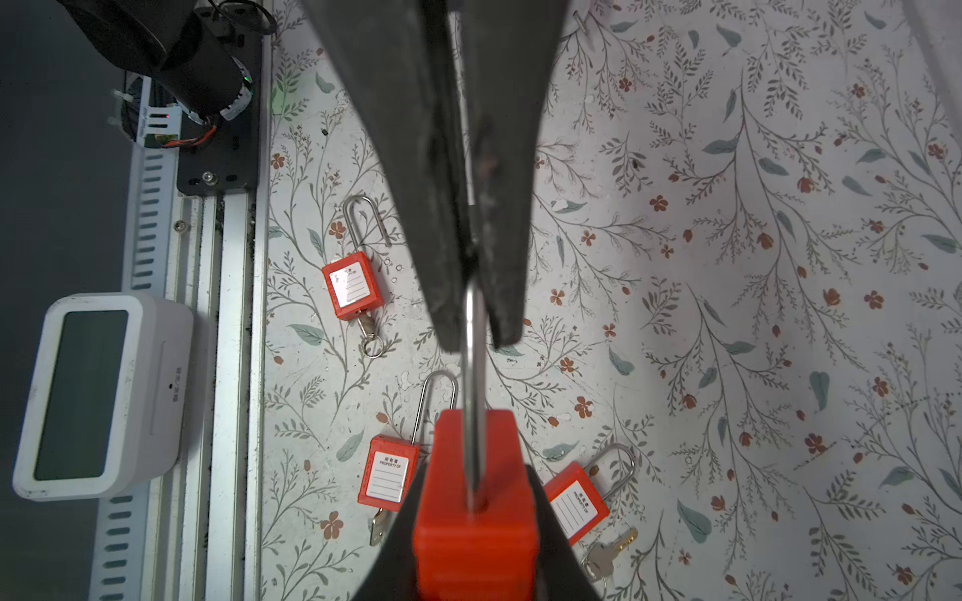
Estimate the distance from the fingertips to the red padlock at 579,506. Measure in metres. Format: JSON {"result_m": 0.213}
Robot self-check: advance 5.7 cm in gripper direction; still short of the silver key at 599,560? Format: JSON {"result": true}
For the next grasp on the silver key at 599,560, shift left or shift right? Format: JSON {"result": "right"}
